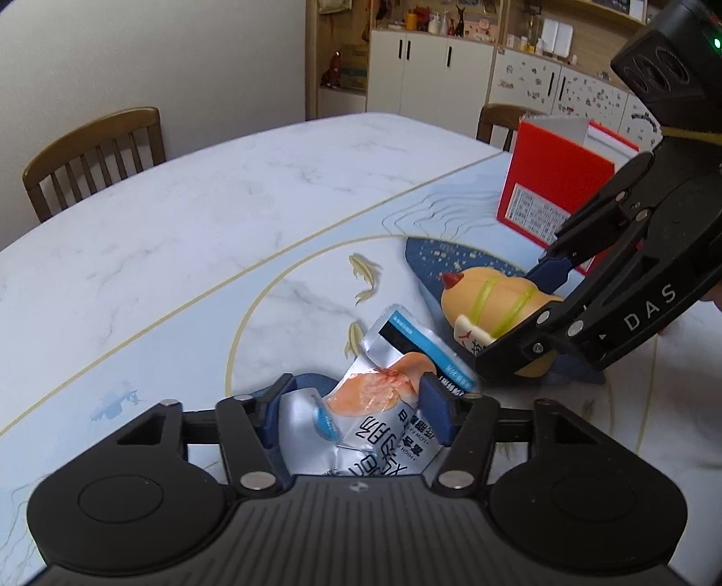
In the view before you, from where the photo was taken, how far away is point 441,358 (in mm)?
163

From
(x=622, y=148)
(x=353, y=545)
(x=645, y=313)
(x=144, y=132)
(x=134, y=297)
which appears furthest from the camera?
(x=144, y=132)

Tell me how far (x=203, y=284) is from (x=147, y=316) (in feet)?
0.16

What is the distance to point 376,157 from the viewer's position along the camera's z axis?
0.41 m

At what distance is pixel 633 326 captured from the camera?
0.08m

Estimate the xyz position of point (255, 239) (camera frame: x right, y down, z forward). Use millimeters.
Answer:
(-85, -52, 269)

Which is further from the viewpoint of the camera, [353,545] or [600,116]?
[600,116]

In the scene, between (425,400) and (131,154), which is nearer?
(425,400)

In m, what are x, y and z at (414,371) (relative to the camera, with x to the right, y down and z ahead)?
(0.027, 0.033, 0.159)

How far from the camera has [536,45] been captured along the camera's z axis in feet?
4.63

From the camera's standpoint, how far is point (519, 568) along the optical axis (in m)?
0.03

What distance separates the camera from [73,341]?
0.590 feet

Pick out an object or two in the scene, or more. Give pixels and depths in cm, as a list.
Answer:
- crumpled silver snack packet [397, 347]: 16.7 cm
- red box [555, 176]: 24.4 cm
- blue-and-white table mat [316, 280]: 23.7 cm
- toy [488, 298]: 16.5 cm

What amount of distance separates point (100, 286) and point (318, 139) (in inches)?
14.30

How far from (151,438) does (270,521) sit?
0.176 feet

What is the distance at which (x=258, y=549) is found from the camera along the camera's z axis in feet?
0.13

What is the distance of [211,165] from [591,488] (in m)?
0.46

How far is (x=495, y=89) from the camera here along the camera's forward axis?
1620 millimetres
